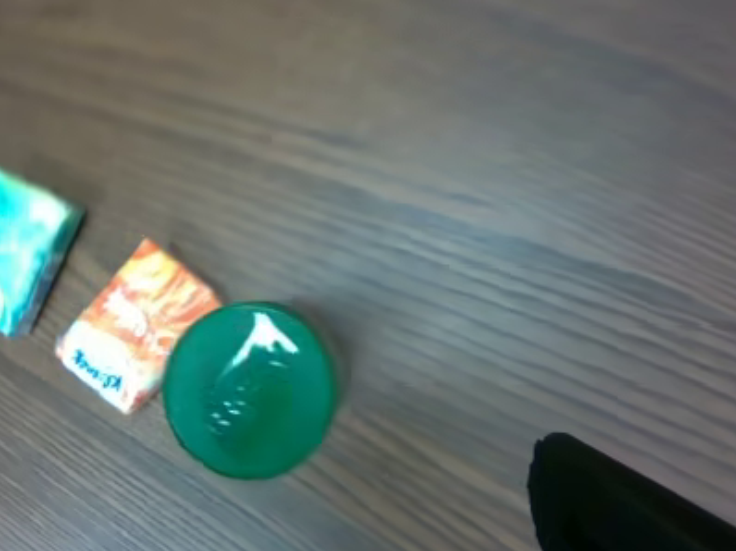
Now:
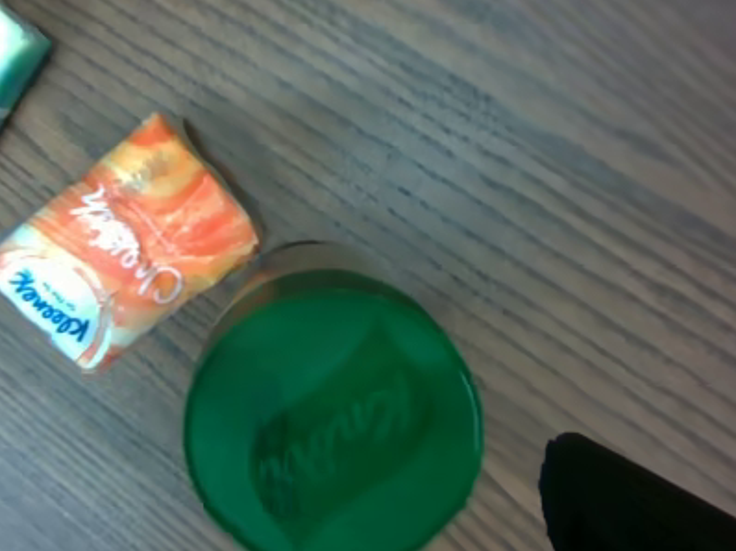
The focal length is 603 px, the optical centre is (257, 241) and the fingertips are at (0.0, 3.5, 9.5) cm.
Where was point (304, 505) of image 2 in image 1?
[238, 439]
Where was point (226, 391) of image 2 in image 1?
[184, 376]
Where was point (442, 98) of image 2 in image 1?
[329, 198]
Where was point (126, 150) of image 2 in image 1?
[132, 263]
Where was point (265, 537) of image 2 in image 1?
[221, 462]
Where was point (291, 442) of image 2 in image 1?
[223, 401]
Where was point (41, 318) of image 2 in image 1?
[92, 379]
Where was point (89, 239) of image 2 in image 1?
[115, 321]
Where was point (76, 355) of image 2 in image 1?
[117, 403]
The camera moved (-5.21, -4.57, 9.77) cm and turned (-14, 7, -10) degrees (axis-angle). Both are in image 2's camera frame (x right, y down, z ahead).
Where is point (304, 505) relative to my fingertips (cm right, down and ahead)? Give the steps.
Match in image 1: (238, 439)
Lens distortion: small
Corrected for the turn = (238, 439) rotated by (14, -7, 10) degrees = (146, 275)
Shift in y = 275 - 505 = -230 px
Pixels from centre = 275 - 241 = 34 px
Depth = (focal length * move down - pixels from centre * move ahead) / shift = (603 * (-4.57) - 34 * 9.77) / (-230) = (-2755.71 - 332.18) / (-230) = -3087.89 / (-230) = 13.4 cm
Right of the camera = (x - centre x) * depth / focal length = (304 - 257) * 13.4 / 603 = 1.0 cm
Down from the camera = (y - centre y) * depth / focal length = (505 - 241) * 13.4 / 603 = 5.9 cm
Offset = (right, down, depth) - fingertips = (1.0, 5.9, 13.4) - (0.0, 3.5, 9.5) = (1.0, 2.4, 3.9) cm
Would the fingertips close on that exact spot? no
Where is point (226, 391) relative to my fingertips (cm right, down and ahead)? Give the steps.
Match in image 1: (184, 376)
Lens distortion: small
Corrected for the turn = (184, 376) rotated by (14, -7, 10) degrees = (100, 207)
Shift in y = 207 - 391 = -184 px
Pixels from centre = 207 - 241 = -34 px
Depth = (focal length * move down - pixels from centre * move ahead) / shift = (603 * (-4.57) - (-34) * 9.77) / (-184) = (-2755.71 - (-332.18)) / (-184) = -2423.53 / (-184) = 13.2 cm
Right of the camera = (x - centre x) * depth / focal length = (226 - 257) * 13.2 / 603 = -0.7 cm
Down from the camera = (y - centre y) * depth / focal length = (391 - 241) * 13.2 / 603 = 3.3 cm
Offset = (right, down, depth) - fingertips = (-0.7, 3.3, 13.2) - (0.0, 3.5, 9.5) = (-0.7, -0.2, 3.7) cm
Would the fingertips close on that exact spot? no
